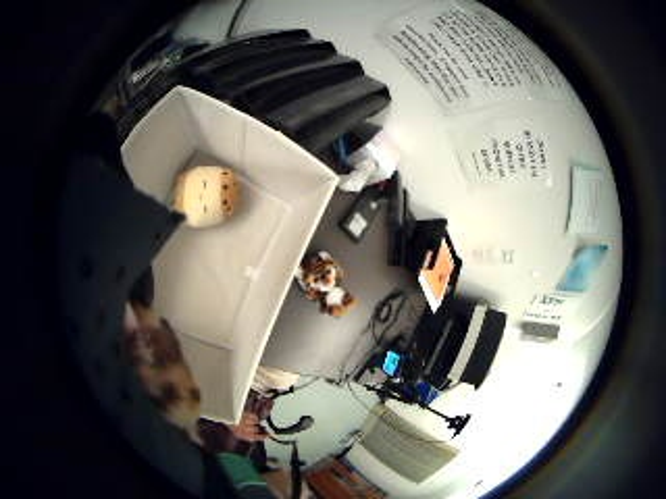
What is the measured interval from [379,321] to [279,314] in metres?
0.371

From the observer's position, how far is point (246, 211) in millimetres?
282

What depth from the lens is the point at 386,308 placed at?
1.909 ft

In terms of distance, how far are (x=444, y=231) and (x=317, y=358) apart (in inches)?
25.15

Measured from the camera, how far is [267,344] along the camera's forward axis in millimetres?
343

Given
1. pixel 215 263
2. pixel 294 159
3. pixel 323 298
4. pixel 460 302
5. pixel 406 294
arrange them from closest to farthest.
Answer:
pixel 294 159, pixel 215 263, pixel 323 298, pixel 406 294, pixel 460 302

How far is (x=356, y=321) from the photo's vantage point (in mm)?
499

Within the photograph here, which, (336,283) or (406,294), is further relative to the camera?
(406,294)

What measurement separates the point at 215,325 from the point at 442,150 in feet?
2.357

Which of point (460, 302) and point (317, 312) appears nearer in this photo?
point (317, 312)

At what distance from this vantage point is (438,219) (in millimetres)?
595

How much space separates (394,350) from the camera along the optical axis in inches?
22.49

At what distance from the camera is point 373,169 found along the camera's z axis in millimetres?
413

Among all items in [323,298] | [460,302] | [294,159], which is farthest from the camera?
[460,302]

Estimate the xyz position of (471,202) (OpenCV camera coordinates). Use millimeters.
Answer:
(473, -134, 440)

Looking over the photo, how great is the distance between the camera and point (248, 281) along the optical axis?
279 millimetres

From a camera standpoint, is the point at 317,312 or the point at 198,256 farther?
the point at 317,312

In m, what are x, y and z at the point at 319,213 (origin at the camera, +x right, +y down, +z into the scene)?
(-0.022, -0.032, 0.181)

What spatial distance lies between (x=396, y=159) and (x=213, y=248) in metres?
0.522

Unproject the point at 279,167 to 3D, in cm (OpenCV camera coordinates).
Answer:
(-8.2, -10.3, 20.1)

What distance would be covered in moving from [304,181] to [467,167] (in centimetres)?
47.8

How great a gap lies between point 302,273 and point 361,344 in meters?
0.380

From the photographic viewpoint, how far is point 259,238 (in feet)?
0.965
